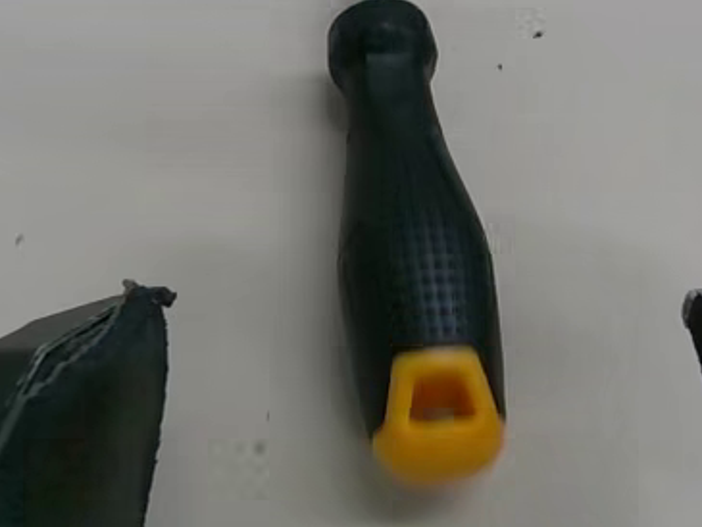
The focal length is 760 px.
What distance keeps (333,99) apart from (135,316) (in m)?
0.07

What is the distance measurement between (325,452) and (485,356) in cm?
3.0

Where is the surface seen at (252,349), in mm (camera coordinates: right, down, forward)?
(-16, 14, 126)

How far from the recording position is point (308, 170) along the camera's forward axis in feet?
0.46

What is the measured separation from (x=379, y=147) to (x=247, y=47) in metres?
0.04

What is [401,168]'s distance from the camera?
0.13 m

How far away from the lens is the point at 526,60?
14.8 cm

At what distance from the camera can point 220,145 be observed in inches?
5.70

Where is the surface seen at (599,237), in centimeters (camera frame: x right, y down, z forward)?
(4.3, -0.5, 13.0)

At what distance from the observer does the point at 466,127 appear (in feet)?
0.46

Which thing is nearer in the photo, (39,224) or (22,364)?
(22,364)

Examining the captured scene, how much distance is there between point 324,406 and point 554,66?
81 millimetres

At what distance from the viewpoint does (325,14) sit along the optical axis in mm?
155

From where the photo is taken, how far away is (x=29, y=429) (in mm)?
63

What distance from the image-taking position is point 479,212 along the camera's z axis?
0.436ft

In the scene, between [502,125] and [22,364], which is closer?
[22,364]

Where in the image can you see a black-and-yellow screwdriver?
(412, 304)
